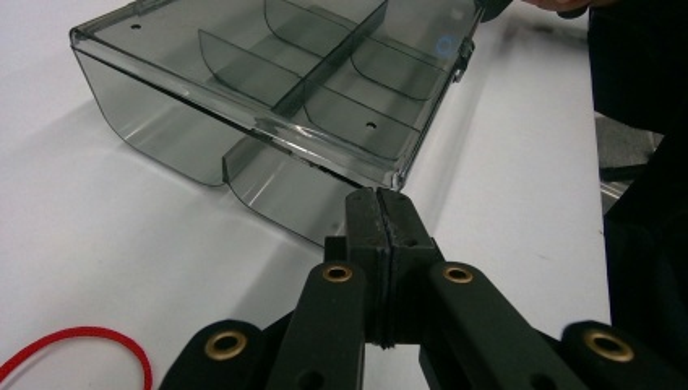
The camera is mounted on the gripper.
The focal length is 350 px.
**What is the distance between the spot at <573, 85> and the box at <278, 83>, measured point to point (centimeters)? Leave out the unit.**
23.5

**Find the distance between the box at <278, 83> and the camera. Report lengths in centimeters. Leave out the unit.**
20.1

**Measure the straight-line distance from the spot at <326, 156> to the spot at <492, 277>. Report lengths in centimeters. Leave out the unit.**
9.9

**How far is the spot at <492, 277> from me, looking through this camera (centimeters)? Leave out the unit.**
15.7

